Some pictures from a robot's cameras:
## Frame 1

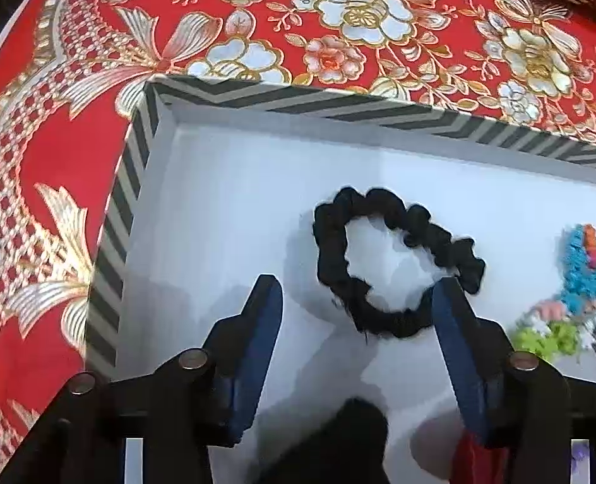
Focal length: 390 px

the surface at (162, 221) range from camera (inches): 6
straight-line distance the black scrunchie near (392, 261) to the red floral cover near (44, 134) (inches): 7
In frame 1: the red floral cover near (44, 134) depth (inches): 6
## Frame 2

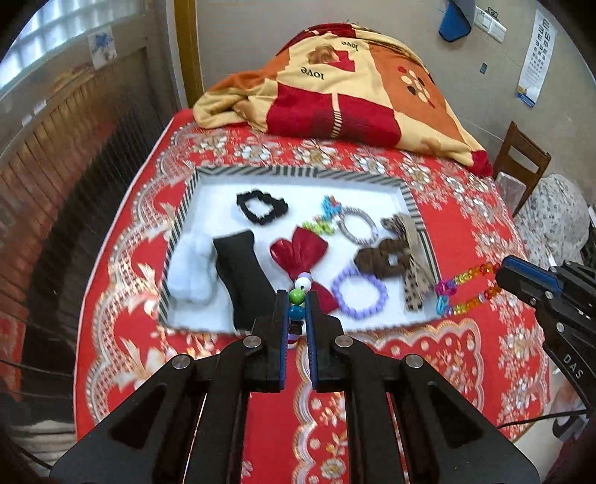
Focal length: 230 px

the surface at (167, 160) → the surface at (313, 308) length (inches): 16
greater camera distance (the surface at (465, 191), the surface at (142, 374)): surface at (465, 191)
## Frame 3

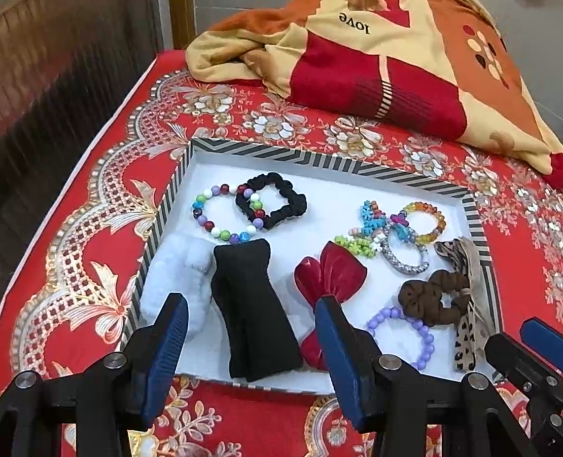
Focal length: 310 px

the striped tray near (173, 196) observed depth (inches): 11
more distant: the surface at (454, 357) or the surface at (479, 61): surface at (479, 61)
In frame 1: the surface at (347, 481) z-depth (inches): 4
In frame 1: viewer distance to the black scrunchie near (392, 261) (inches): 6
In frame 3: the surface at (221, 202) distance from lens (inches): 12
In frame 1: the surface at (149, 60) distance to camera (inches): 7
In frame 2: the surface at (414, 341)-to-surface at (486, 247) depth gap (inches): 4
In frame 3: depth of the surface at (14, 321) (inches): 8
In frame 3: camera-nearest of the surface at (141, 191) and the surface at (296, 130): surface at (141, 191)
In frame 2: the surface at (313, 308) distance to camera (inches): 4
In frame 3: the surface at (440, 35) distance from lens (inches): 18
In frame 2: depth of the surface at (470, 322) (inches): 10
